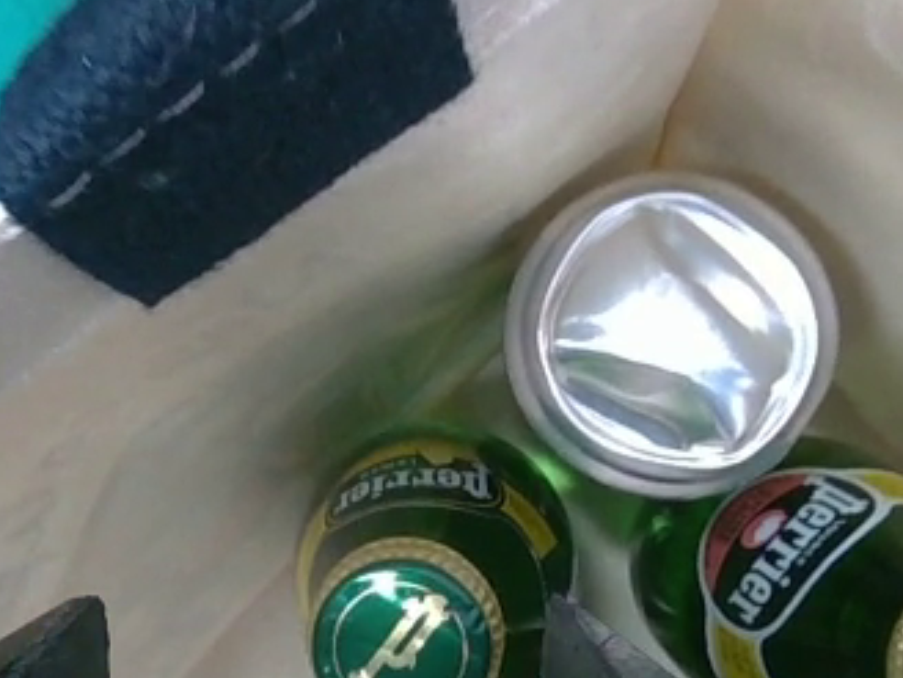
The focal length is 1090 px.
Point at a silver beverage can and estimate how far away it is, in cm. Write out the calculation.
Pixel: (670, 345)
Opposite edges: (539, 237), (799, 432)
Span in the image = sqrt((799 - 539)^2 + (432 - 237)^2) = 325 px
Actual span: about 5.5 cm
Distance from the camera = focal length * actual span / span in the image = 1090 * 5.5 / 325 = 18.4 cm
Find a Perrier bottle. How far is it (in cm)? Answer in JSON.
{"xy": [816, 593], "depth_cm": 18.8}
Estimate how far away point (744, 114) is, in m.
0.190
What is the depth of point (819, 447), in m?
0.235
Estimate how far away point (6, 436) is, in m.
0.124
